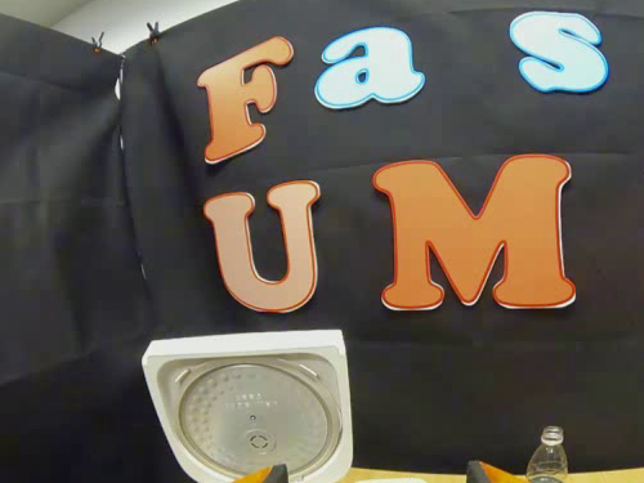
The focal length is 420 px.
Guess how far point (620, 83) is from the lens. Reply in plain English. The distance between the lens and point (620, 83) is 55.2 cm.
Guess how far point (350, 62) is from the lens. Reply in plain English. The distance between the lens and point (350, 62) is 83.3 cm.
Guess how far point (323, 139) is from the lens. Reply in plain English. The distance between the lens and point (323, 139) is 85.4 cm.
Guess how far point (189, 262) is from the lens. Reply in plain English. The distance between the lens and point (189, 262) is 108.0 cm.
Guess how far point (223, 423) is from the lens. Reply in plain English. The distance between the lens and point (223, 423) is 45.7 cm.
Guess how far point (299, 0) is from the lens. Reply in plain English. The distance between the lens and point (299, 0) is 91.5 cm.
